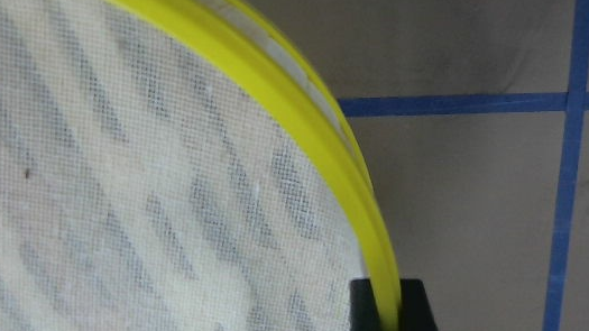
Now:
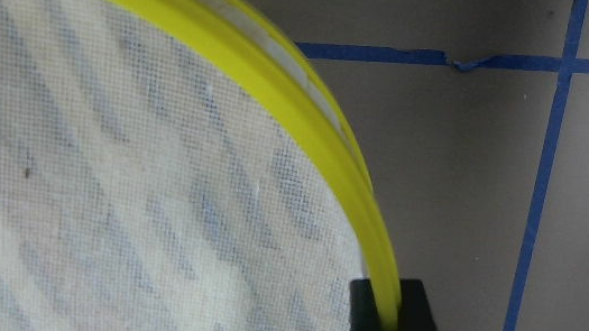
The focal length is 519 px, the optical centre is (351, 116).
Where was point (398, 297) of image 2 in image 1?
on the gripper
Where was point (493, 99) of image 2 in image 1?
out of view
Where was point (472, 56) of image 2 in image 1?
out of view
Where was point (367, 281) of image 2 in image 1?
on the gripper
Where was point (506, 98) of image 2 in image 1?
out of view
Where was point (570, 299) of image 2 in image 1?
out of view
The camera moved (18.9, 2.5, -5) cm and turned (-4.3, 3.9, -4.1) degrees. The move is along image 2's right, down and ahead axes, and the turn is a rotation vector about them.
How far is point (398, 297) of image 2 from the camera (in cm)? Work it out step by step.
Match in image 1: it moves with the camera, so can't triangulate
Estimated depth ≈ 14.0 cm
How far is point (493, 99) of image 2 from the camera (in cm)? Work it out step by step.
Match in image 1: out of view, so can't triangulate
Estimated depth ≈ 35.3 cm
